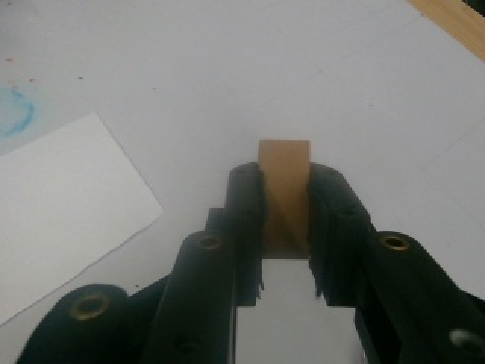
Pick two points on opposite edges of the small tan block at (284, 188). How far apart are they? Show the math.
True size ~ 3.5 cm
Endpoints: (284, 140), (284, 258)
Size in pixels = 258 - 140 = 118 px
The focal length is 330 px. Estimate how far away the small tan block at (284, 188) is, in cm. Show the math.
Distance = focal length * true size / size in pixels = 330 * 3.5 / 118 = 9.8 cm
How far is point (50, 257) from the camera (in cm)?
19.8
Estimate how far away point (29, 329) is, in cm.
18.0
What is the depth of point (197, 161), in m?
0.238
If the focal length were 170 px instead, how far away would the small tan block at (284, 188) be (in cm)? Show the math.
Distance = focal length * true size / size in pixels = 170 * 3.5 / 118 = 5.0 cm
